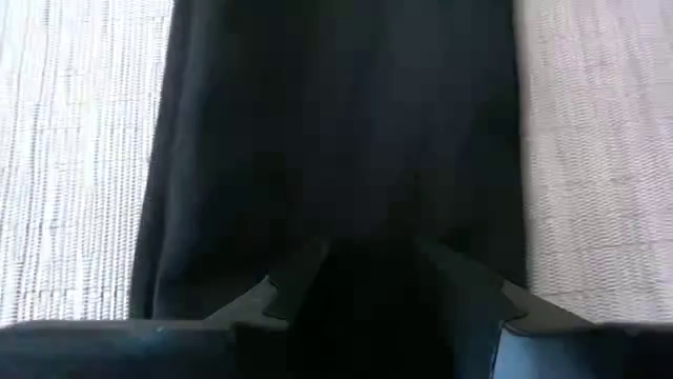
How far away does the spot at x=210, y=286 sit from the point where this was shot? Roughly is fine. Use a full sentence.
The distance from the camera to the spot at x=210, y=286 is 10 centimeters.
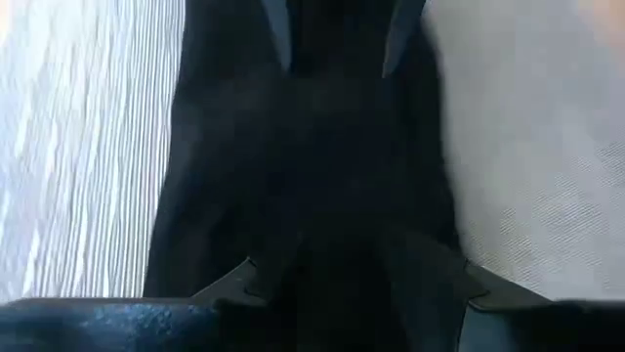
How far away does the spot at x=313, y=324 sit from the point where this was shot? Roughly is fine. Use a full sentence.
The distance from the camera to the spot at x=313, y=324 is 12 centimeters.
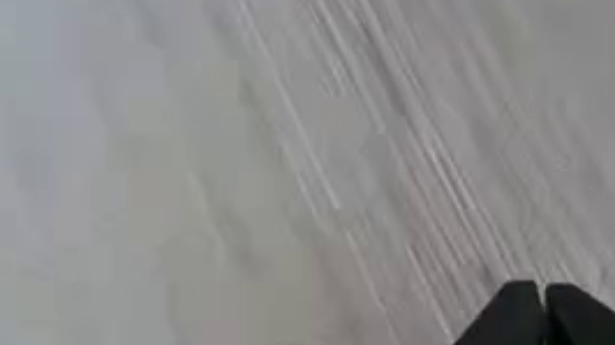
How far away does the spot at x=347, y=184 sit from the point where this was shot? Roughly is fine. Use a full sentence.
The distance from the camera to the spot at x=347, y=184 is 16 centimeters.
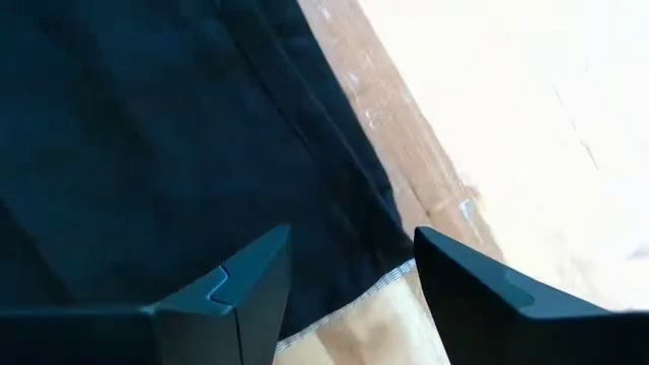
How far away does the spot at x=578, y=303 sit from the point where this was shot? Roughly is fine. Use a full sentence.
The distance from the camera to the spot at x=578, y=303 is 6 centimeters.
